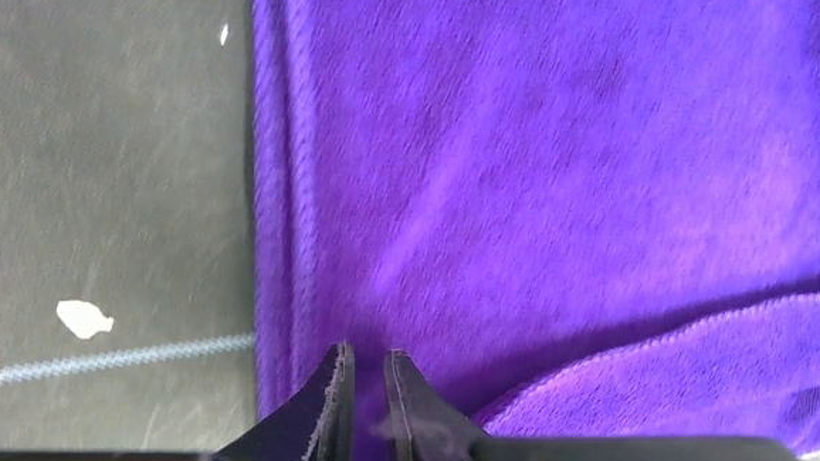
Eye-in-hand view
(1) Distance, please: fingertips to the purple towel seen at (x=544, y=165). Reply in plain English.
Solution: Around 0.071 metres to the purple towel seen at (x=544, y=165).
